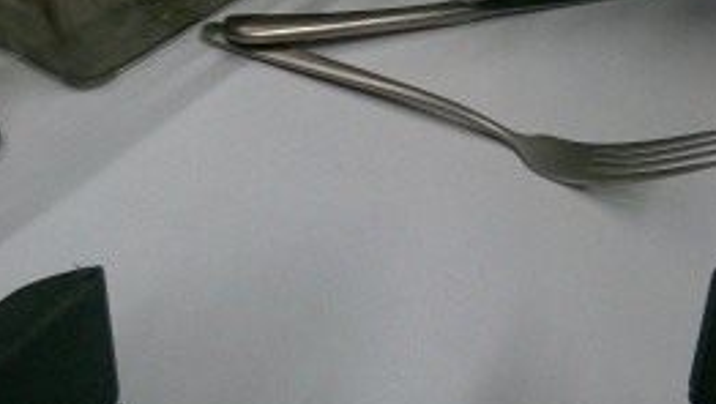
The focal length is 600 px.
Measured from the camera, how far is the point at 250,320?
0.504ft

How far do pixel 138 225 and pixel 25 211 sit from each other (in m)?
0.033

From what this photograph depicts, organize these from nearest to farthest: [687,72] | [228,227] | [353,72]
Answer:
[228,227]
[353,72]
[687,72]

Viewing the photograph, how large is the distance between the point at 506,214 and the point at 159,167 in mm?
112

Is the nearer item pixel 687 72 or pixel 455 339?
pixel 455 339

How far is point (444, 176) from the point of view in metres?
0.202

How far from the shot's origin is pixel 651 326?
16.8cm

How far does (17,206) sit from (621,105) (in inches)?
8.73

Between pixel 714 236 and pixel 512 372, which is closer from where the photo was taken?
pixel 512 372

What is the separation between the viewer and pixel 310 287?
16.3cm

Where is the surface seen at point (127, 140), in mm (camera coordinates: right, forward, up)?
(-76, 197, 20)

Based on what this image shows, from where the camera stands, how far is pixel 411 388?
0.477 feet

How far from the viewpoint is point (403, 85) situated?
0.226 metres

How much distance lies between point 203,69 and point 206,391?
13.3 cm

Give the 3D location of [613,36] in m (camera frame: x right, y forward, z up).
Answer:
(0.118, 0.282, 0.076)

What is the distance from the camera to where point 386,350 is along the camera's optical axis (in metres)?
0.152

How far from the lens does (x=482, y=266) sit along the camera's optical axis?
0.176 metres

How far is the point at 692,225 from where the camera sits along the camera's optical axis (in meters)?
0.199

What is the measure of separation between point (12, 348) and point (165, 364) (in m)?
0.081

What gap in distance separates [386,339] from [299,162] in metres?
0.071

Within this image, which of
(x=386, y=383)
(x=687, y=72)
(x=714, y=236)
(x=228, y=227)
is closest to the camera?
(x=386, y=383)

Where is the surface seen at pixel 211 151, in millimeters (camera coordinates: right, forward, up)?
(-48, 197, 16)

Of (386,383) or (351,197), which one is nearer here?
(386,383)
